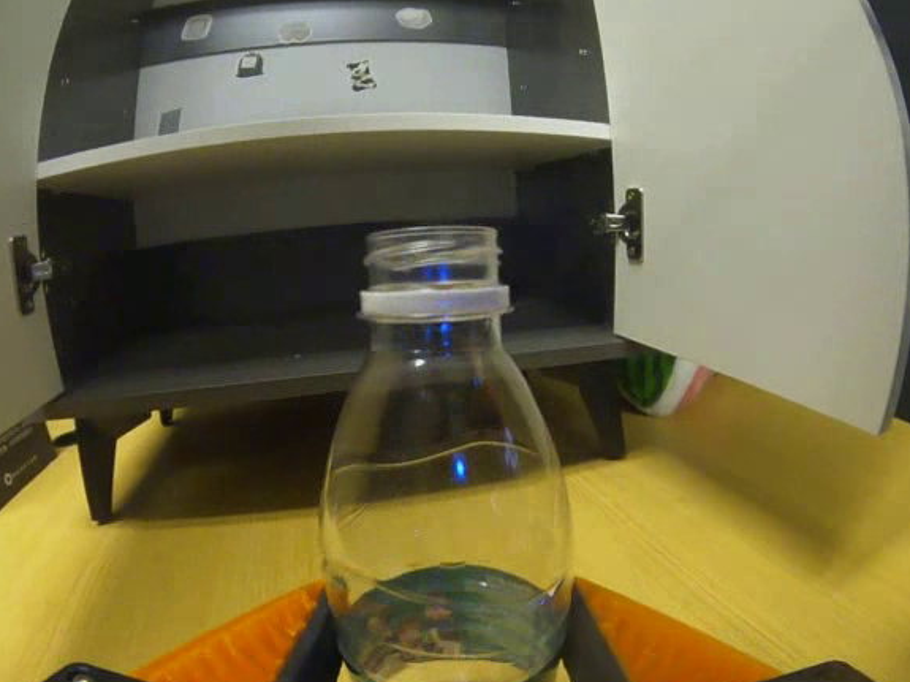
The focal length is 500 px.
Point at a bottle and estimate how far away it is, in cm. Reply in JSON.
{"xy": [442, 503], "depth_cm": 10.2}
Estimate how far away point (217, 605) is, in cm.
25.9
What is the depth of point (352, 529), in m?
0.107
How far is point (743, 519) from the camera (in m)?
0.326
